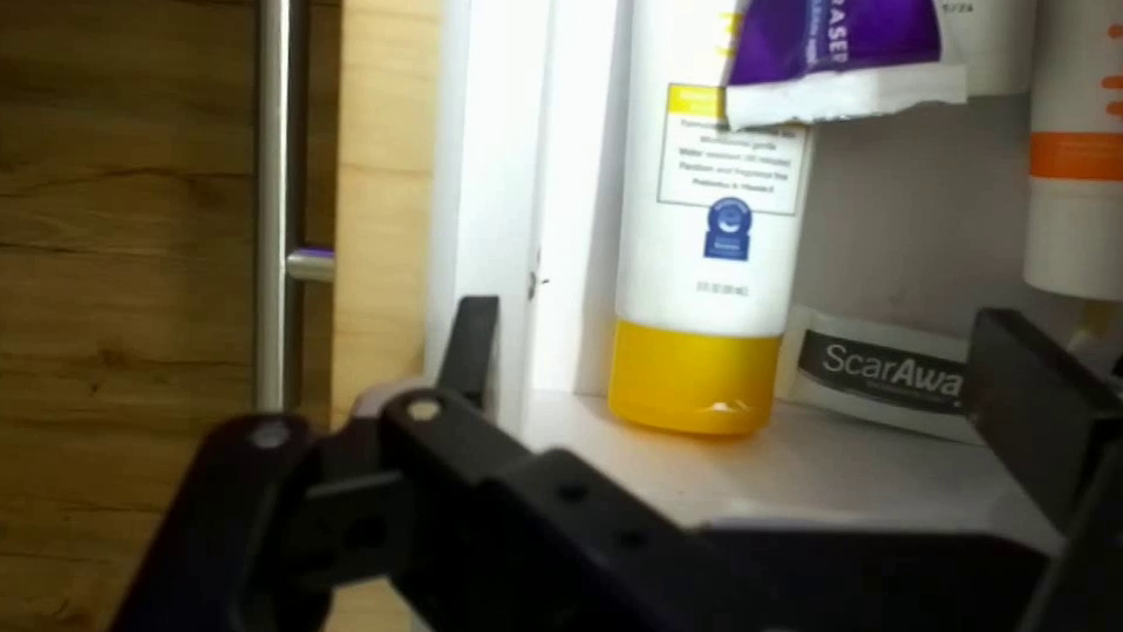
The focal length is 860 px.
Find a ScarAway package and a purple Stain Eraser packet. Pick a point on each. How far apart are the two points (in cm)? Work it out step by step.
ScarAway package: pixel (876, 371), depth ≈ 22.8 cm
Purple Stain Eraser packet: pixel (844, 45), depth ≈ 18.1 cm
Offset in the image plane ≈ 8.0 cm
Depth offset = 22.8 − 18.1 = 4.7 cm
Distance = √(offset in the image plane² + depth offset²) = √(8.0² + 4.7²) = 9.3 cm
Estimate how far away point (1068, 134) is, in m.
0.189
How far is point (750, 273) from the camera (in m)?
0.208
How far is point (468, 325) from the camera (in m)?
0.139
